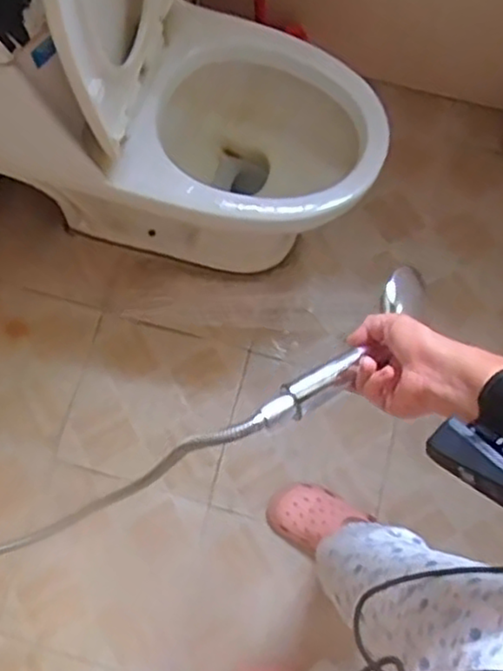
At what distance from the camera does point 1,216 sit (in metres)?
1.36

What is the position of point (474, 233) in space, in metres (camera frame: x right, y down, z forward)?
(0.472, -0.220, 1.517)

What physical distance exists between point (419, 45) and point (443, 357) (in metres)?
1.16

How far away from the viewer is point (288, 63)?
1137 millimetres

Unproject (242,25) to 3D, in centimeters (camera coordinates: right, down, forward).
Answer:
(-1.4, -51.6, 113.0)

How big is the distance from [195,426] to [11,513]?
0.37 m

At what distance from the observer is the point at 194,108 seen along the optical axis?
126.0 centimetres

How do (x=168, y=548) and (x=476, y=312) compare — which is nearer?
(x=168, y=548)

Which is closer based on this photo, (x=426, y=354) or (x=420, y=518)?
(x=426, y=354)

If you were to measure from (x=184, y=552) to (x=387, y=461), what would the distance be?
0.41 m

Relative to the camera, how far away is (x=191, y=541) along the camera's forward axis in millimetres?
1255

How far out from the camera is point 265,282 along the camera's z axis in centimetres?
141.2

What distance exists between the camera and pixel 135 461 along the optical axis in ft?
4.25

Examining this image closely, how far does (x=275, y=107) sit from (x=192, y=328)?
1.476 feet

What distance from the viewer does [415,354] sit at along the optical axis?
0.61 meters

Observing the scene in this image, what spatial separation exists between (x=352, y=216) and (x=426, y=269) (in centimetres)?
19.1

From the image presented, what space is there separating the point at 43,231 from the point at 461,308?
0.85 meters

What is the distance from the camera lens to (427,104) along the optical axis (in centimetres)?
156.8

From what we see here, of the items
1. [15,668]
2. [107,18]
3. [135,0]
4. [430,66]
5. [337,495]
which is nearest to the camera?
[107,18]

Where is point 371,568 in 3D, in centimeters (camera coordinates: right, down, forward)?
(12.3, 24.2, 75.5)

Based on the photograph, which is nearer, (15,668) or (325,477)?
(15,668)

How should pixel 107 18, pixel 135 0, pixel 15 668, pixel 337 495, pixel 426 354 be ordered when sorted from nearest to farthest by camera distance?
pixel 426 354 → pixel 107 18 → pixel 135 0 → pixel 15 668 → pixel 337 495

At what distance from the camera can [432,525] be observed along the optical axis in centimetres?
133.0
